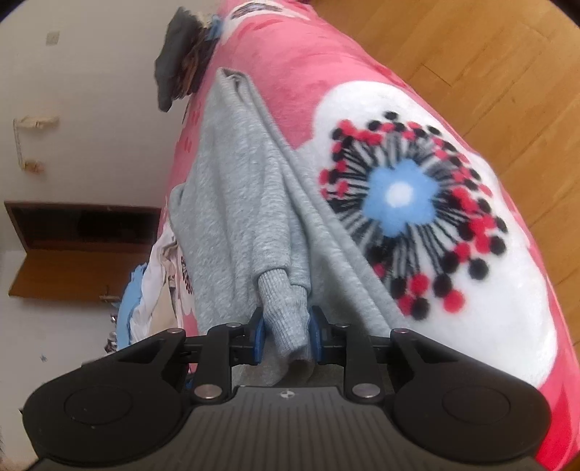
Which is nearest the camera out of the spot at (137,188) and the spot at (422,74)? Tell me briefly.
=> The spot at (422,74).
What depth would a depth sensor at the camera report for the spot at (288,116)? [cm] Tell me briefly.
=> I'd estimate 19.2 centimetres.
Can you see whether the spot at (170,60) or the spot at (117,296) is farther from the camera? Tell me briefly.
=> the spot at (117,296)
